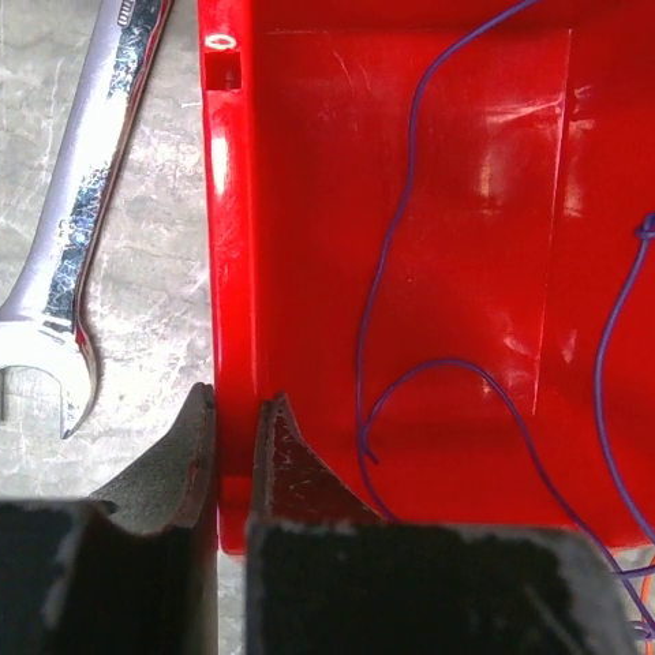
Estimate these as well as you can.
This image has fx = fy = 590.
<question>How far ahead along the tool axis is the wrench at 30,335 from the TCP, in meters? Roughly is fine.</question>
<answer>0.05 m forward.</answer>
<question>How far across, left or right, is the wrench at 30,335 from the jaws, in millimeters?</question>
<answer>Roughly 79 mm left.</answer>
